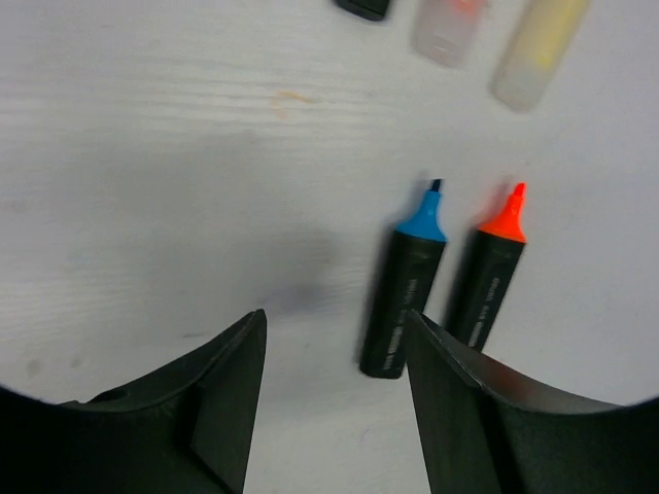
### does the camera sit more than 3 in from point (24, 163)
yes

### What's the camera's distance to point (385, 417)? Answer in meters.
Looks like 0.219 m.

